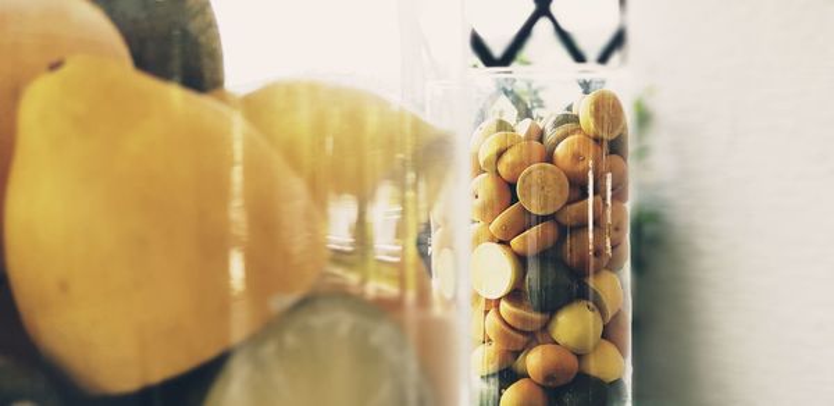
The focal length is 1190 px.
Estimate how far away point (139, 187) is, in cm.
78.5
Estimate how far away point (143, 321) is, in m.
0.79
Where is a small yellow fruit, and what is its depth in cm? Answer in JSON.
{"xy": [577, 327], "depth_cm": 139.4}
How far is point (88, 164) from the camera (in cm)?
78.5
